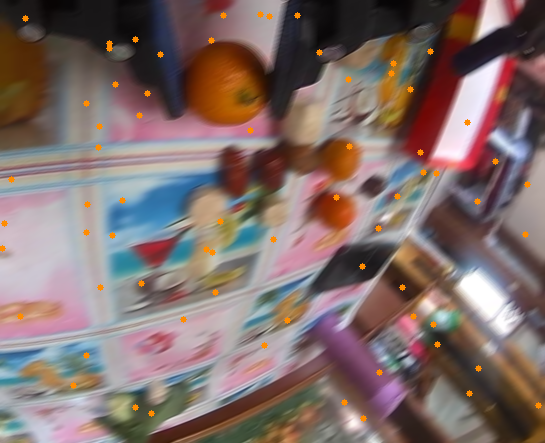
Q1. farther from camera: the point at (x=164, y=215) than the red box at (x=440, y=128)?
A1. No.

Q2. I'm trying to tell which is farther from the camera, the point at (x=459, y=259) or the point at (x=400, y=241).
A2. The point at (x=459, y=259).

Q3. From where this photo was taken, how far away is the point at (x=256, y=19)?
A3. 5.0 inches.

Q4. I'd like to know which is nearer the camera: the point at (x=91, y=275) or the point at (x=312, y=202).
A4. The point at (x=91, y=275).

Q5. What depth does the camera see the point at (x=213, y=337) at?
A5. 12.6 inches.

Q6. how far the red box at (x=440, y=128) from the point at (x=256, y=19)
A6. 7.7 inches.

